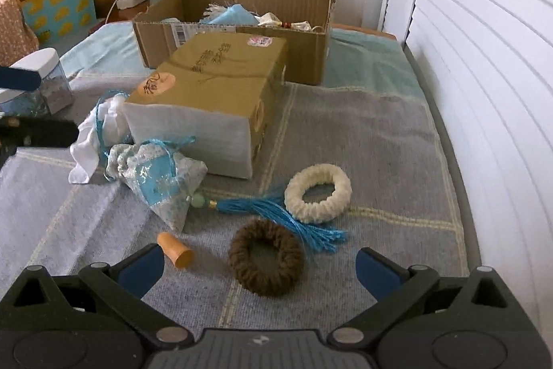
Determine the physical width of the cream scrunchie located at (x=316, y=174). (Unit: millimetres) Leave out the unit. 45
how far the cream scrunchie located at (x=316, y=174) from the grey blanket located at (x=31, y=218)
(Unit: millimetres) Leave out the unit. 234
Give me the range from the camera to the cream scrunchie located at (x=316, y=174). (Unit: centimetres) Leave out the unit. 20.4
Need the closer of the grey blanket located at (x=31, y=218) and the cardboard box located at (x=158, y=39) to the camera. grey blanket
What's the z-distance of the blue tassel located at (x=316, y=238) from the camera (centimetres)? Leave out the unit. 17.9
